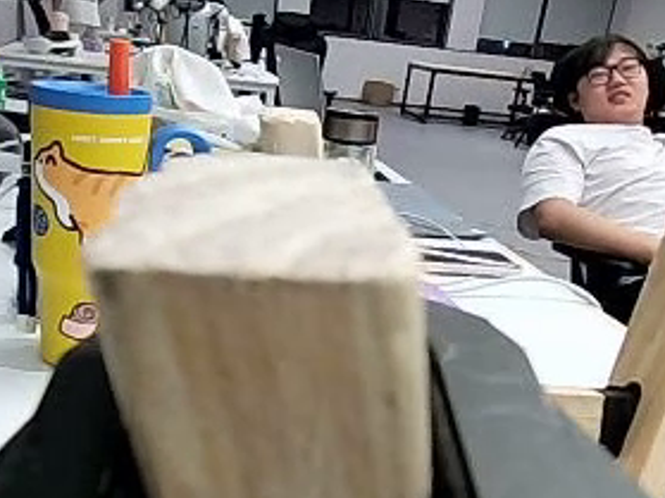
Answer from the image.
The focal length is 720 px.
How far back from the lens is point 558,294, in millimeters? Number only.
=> 822
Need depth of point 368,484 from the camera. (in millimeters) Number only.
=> 62
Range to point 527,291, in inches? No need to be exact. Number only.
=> 32
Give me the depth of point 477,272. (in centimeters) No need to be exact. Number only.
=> 86
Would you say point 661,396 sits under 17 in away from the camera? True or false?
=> true
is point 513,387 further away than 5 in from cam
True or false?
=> false
